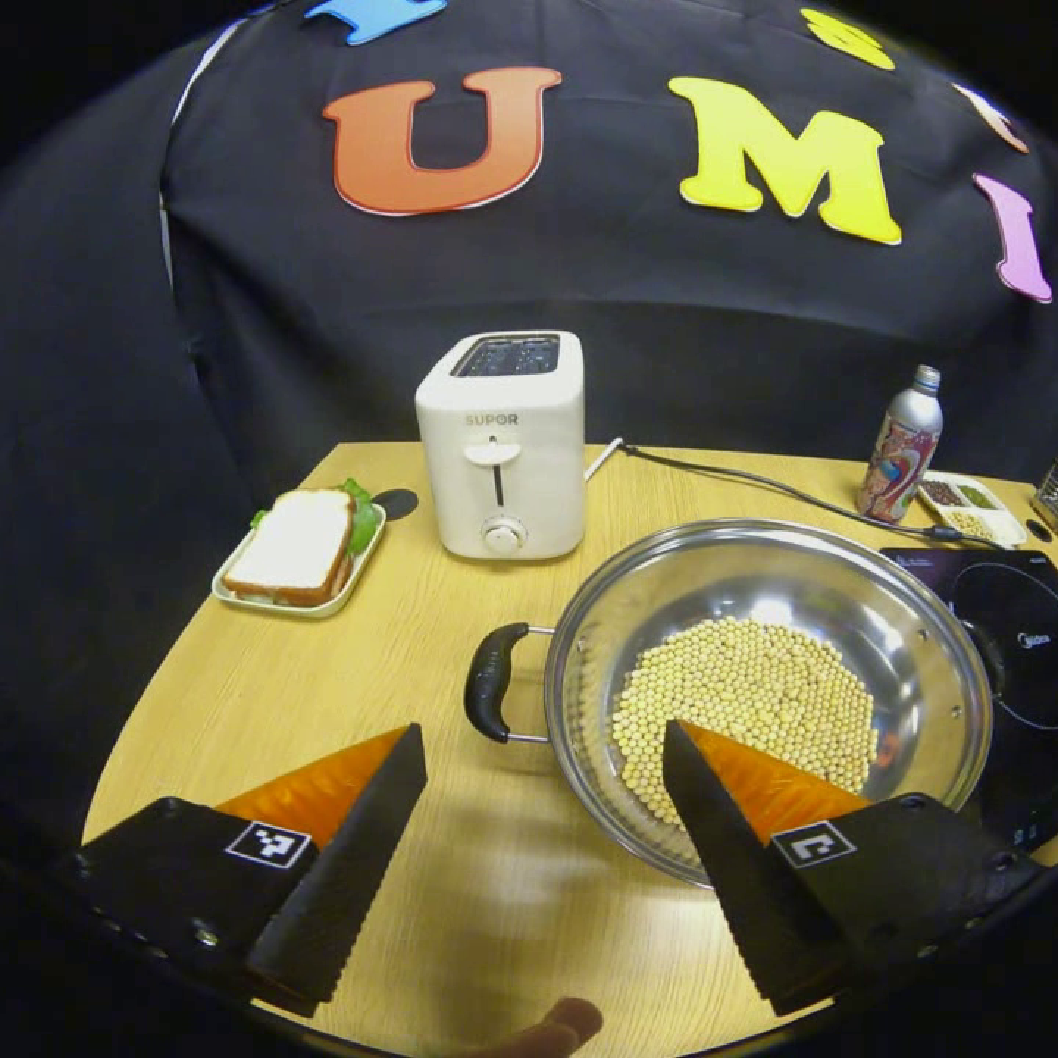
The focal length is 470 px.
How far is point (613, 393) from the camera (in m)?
0.605
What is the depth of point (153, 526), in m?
0.485
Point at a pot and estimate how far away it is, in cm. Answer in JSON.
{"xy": [725, 567], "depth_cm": 31.0}
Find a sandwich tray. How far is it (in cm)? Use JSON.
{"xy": [228, 597], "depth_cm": 31.4}
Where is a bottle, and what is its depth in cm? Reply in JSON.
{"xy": [914, 416], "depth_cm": 33.4}
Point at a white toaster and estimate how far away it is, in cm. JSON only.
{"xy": [503, 391], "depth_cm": 30.4}
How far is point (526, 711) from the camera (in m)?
0.271
